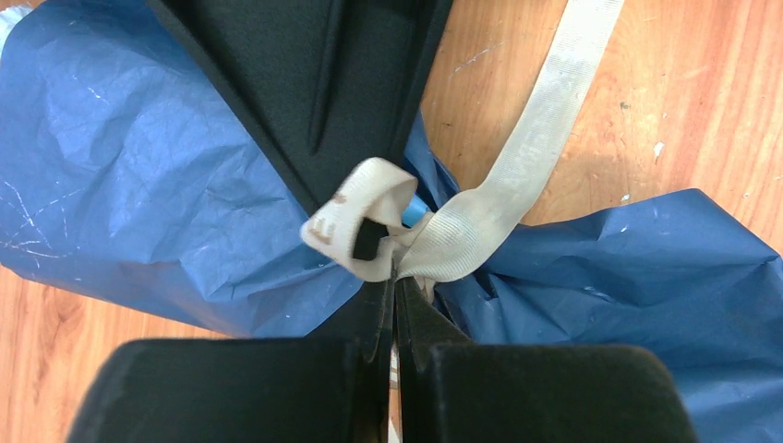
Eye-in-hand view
Give the distance from the end effector fingertips to the navy paper near (153, 217). (in metres) Leave out the unit.
Answer: 0.103
